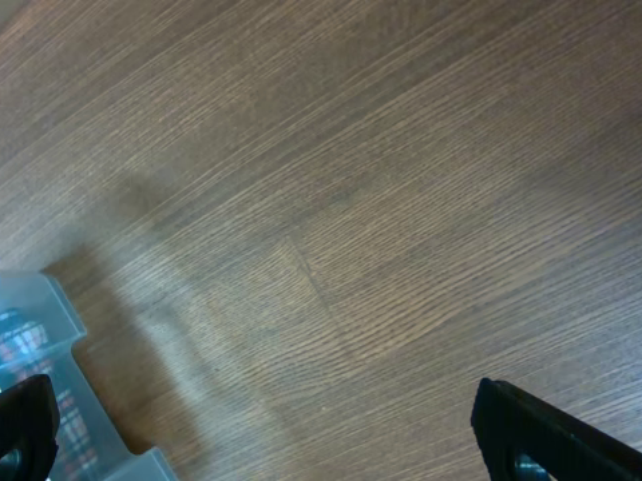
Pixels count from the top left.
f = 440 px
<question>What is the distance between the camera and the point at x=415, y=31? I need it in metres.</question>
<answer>0.288 m</answer>
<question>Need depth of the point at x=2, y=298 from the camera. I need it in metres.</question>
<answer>0.288 m</answer>
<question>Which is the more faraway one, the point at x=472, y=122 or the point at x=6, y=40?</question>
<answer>the point at x=6, y=40</answer>
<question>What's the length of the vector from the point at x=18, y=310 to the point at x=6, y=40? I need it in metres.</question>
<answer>0.229 m</answer>
